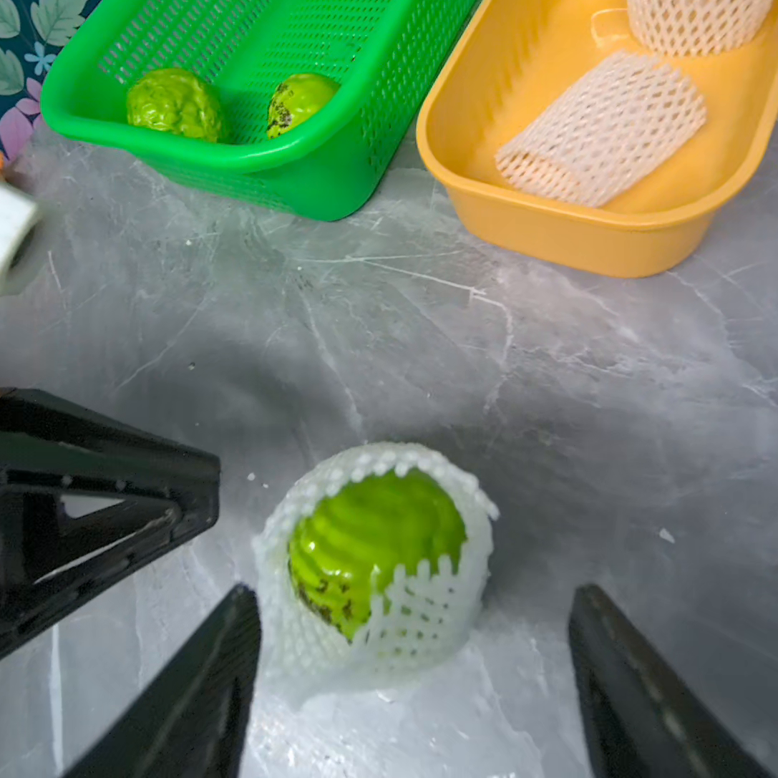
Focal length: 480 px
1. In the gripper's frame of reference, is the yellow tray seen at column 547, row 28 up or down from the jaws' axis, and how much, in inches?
4.7 up
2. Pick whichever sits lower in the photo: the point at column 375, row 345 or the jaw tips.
the jaw tips
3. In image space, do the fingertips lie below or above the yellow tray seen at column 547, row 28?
below
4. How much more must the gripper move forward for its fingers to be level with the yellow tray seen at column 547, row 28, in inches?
13.3
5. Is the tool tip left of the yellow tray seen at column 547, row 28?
yes
